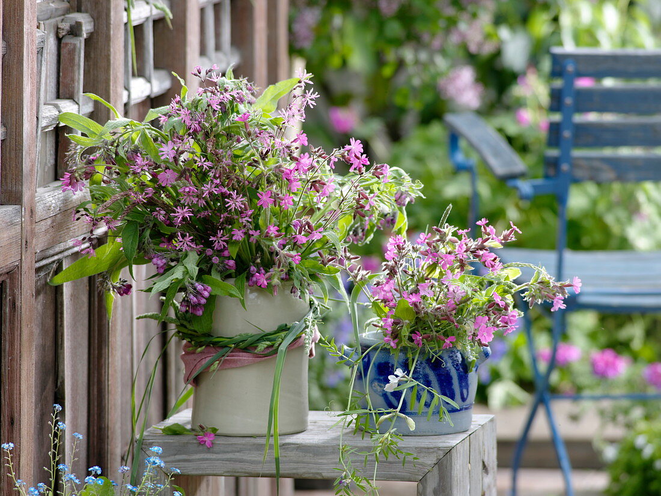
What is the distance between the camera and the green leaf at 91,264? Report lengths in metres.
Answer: 1.56 m.
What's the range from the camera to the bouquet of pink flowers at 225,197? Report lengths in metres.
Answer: 1.51 m.
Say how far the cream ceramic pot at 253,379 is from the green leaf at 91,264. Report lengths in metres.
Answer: 0.24 m.
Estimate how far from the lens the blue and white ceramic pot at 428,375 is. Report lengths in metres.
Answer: 1.57 m.
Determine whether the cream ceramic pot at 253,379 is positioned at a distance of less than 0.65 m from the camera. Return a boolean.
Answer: False
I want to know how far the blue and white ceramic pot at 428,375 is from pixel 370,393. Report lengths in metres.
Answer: 0.08 m.
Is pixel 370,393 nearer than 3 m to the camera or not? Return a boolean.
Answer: True
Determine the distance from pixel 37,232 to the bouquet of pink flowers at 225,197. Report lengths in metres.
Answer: 0.23 m.
